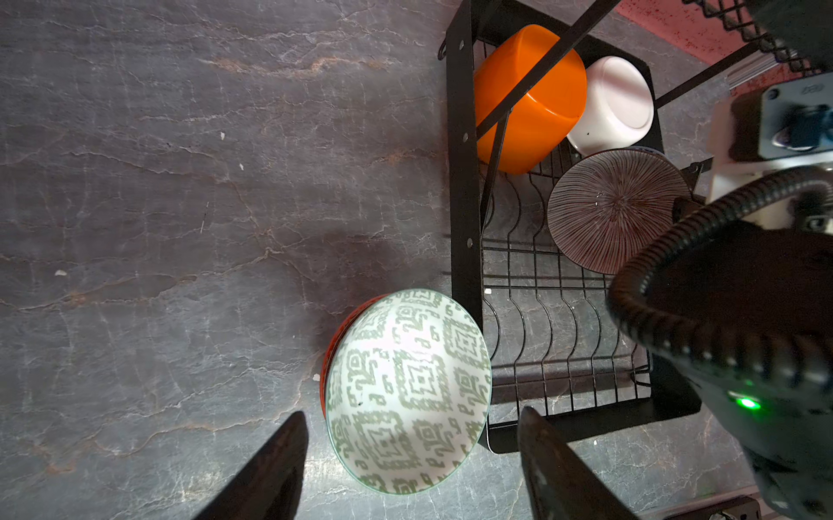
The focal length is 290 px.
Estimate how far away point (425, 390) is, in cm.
22.1
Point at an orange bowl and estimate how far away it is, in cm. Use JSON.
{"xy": [532, 103], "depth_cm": 24.7}
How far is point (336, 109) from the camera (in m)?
0.29
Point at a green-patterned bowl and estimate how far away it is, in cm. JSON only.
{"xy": [405, 392], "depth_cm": 21.7}
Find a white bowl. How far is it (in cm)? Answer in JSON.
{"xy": [617, 108], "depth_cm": 33.2}
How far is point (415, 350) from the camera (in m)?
0.22
